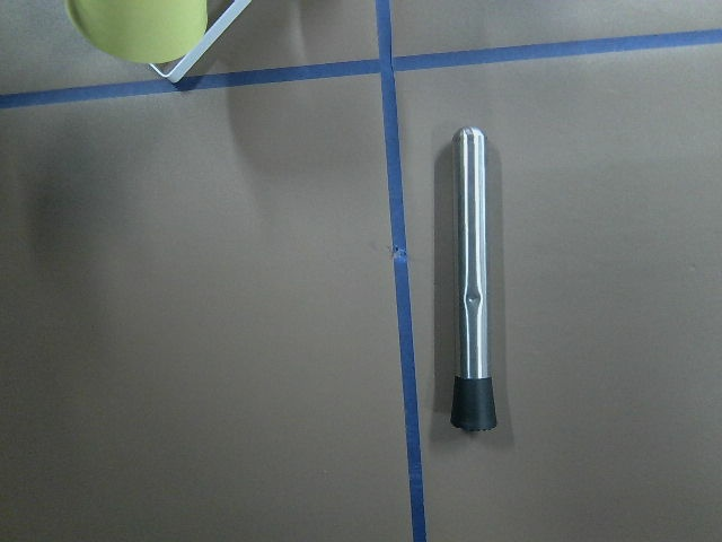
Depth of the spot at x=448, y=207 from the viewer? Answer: Approximately 37.6 cm
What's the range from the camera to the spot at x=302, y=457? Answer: Approximately 39.0 cm
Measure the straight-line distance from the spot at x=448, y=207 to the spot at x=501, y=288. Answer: Approximately 7.0 cm
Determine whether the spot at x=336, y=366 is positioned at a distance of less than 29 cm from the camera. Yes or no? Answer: No
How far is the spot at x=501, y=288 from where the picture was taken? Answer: Approximately 37.7 cm
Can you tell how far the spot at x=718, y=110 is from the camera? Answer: Approximately 36.3 cm
